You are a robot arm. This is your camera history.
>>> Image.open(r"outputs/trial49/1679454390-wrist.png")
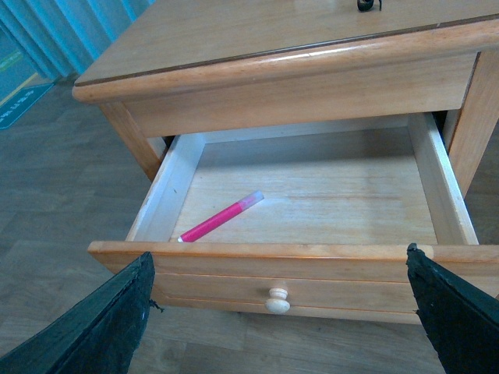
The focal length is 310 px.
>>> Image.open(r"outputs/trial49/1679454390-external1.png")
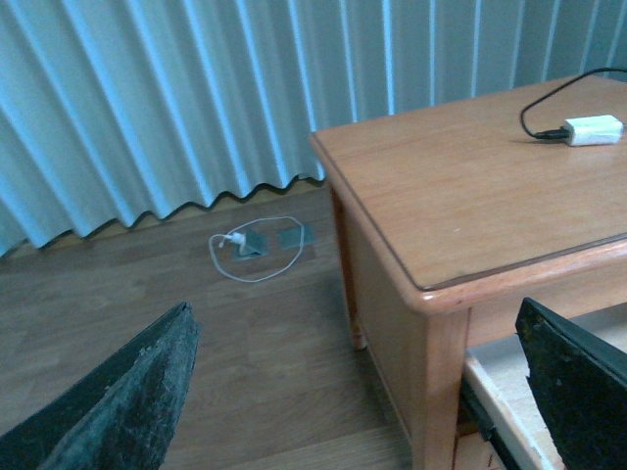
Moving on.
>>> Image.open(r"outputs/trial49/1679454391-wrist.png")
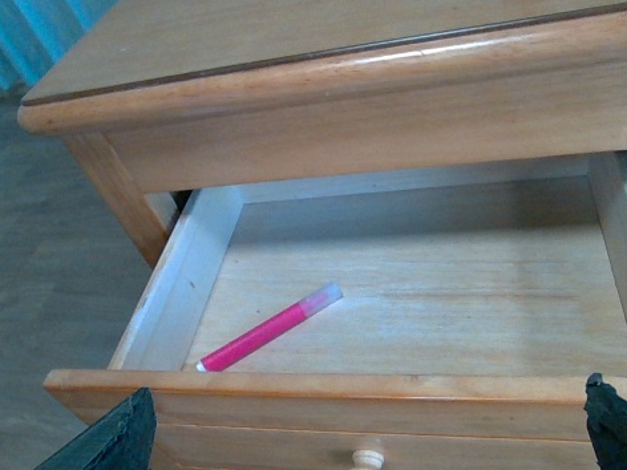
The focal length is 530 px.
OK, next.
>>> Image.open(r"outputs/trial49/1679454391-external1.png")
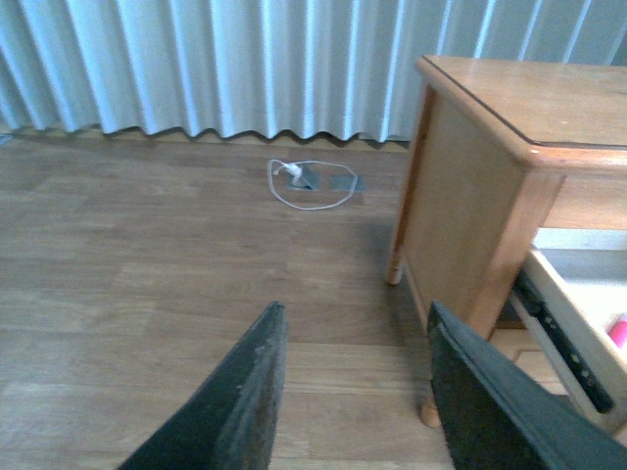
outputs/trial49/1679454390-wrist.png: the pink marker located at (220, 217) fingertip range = 32.5 centimeters
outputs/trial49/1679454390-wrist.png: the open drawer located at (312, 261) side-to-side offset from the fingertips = 4.2 centimeters to the right
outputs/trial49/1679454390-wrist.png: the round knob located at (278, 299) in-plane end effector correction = 1.9 centimeters to the right / 16.4 centimeters down
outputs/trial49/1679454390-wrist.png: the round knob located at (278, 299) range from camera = 29.1 centimeters
